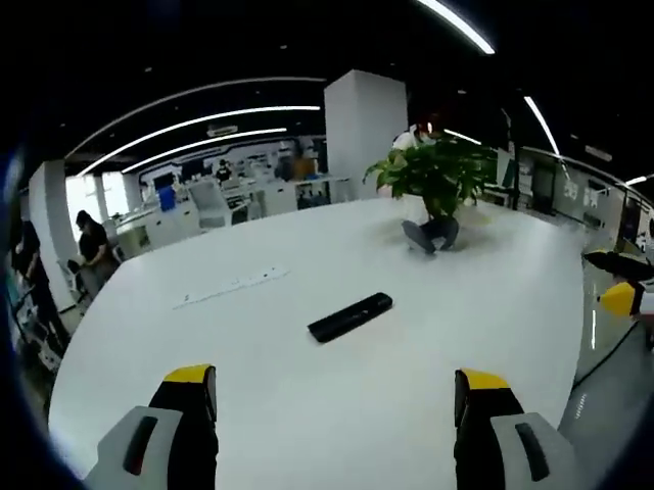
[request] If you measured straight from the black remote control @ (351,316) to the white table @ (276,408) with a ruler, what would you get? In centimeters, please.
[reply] 17.9
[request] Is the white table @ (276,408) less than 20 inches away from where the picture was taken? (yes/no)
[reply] yes
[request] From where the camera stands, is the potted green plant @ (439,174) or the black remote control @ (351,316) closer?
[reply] black remote control
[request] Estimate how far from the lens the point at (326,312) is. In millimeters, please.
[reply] 359
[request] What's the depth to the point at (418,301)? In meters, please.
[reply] 0.368
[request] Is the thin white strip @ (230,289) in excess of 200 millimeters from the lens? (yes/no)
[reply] yes
